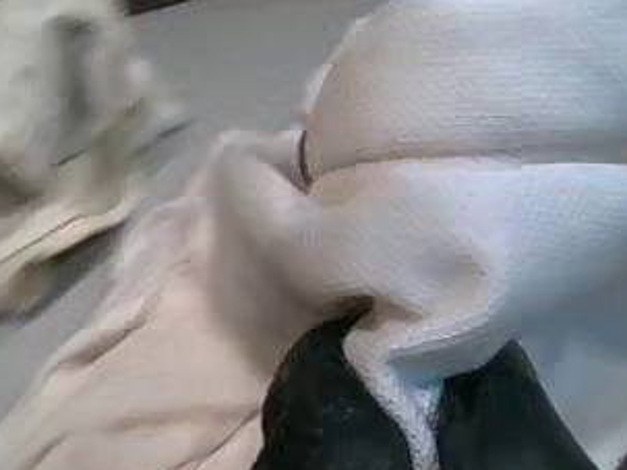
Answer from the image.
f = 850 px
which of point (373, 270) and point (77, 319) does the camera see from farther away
point (77, 319)
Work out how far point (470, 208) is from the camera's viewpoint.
72 mm
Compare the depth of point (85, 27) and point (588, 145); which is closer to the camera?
point (588, 145)
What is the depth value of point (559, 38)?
76 mm
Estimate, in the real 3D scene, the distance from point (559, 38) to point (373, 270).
27 mm
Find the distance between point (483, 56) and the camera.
76 mm
